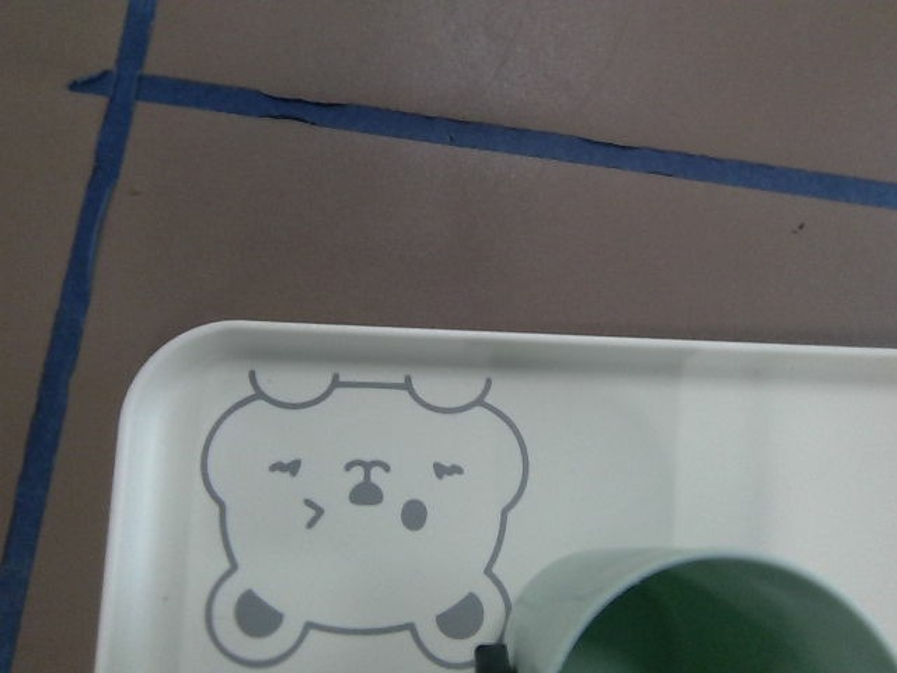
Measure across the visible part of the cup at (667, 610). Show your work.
Actual size ≈ 9.7 cm
Endpoints: (512, 610), (854, 610)
Size in the image = 854 - 512 = 342 px
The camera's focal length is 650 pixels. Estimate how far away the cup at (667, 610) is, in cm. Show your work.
Depth = focal length · actual size / size in the image = 650 · 9.7 / 342 = 18.4 cm
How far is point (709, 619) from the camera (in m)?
0.191
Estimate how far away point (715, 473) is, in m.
0.215
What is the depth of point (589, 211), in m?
0.226
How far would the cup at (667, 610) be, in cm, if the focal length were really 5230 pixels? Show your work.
Depth = focal length · actual size / size in the image = 5230 · 9.7 / 342 = 148.3 cm
